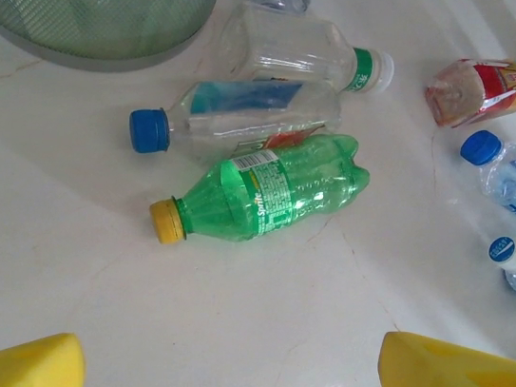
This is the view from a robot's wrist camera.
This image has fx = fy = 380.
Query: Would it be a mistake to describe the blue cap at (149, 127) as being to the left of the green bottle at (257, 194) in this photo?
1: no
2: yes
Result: 1: no
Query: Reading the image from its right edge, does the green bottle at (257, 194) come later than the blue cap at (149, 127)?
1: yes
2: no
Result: 2: no
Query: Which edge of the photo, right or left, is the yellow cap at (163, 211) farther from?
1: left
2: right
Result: 2: right
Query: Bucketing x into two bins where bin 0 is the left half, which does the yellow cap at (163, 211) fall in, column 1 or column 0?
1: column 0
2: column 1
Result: 1: column 0
